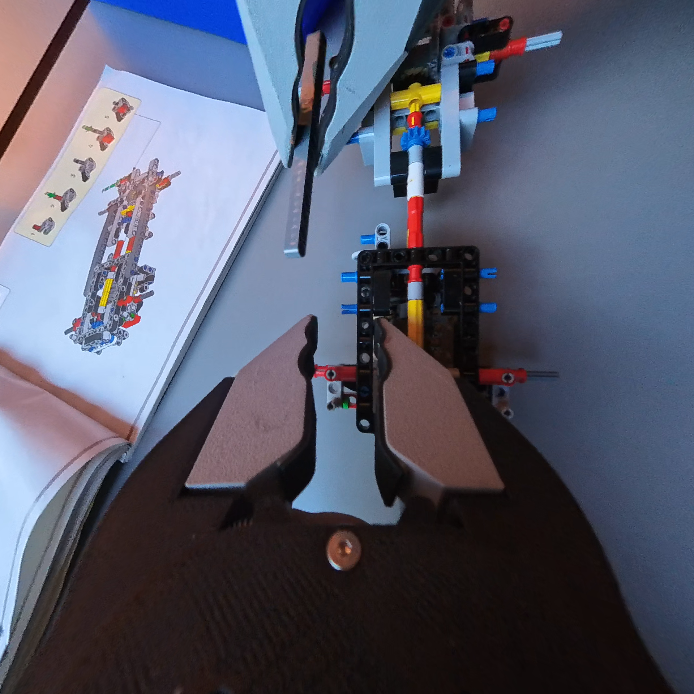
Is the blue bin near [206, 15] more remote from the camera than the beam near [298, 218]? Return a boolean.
true

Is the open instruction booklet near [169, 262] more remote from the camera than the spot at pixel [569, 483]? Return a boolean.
true

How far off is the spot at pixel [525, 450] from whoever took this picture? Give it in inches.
I'd say 2.8 inches.

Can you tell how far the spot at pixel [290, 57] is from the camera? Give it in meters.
The depth is 0.113 meters.

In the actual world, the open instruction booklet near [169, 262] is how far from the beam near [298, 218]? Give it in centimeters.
That's roughly 13.1 centimeters.

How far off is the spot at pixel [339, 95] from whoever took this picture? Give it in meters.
The camera is 0.123 meters from the spot at pixel [339, 95].

